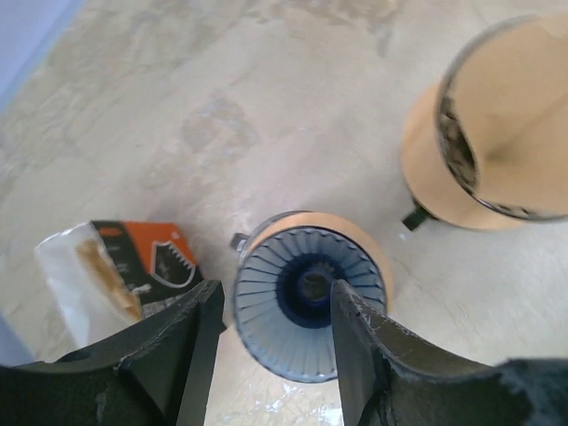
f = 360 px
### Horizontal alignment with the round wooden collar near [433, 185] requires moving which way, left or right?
Confirmed: right.

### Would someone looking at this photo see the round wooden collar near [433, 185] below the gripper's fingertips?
No.

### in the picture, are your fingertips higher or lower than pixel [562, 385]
In the picture, the fingertips appear higher than pixel [562, 385].

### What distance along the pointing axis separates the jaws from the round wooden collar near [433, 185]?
The round wooden collar near [433, 185] is 0.115 m ahead.

